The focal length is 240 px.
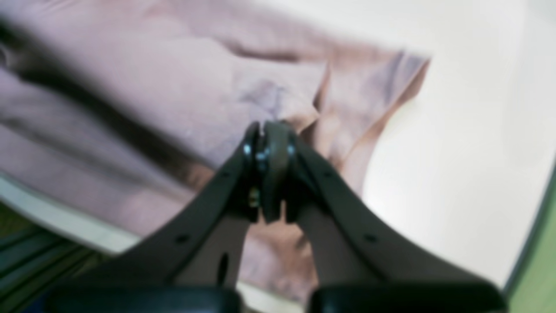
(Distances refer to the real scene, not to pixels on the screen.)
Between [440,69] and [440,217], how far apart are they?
0.133m

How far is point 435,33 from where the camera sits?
0.677 ft

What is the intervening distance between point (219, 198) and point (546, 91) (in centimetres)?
32.6

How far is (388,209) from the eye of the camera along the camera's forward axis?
8.16 inches

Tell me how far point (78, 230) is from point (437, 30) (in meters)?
0.329

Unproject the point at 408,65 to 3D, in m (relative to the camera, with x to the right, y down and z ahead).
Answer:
(0.111, -0.078, 0.203)

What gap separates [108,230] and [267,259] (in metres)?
0.120

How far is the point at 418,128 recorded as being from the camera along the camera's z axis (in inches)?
8.19

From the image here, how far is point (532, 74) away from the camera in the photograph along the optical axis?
0.730 feet

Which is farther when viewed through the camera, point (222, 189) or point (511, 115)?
point (511, 115)

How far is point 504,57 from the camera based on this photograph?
0.217 metres

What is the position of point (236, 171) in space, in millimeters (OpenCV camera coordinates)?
(-15, 5, 87)

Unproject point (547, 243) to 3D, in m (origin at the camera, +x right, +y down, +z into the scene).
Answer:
(0.270, 0.087, 0.233)

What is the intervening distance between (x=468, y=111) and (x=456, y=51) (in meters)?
0.055

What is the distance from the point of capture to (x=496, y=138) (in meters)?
0.221

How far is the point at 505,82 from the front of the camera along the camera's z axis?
21.9 cm

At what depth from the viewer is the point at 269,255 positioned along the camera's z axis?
19.4cm

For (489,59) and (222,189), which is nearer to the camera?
(222,189)

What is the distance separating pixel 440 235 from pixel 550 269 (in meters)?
0.136

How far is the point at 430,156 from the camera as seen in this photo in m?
0.211
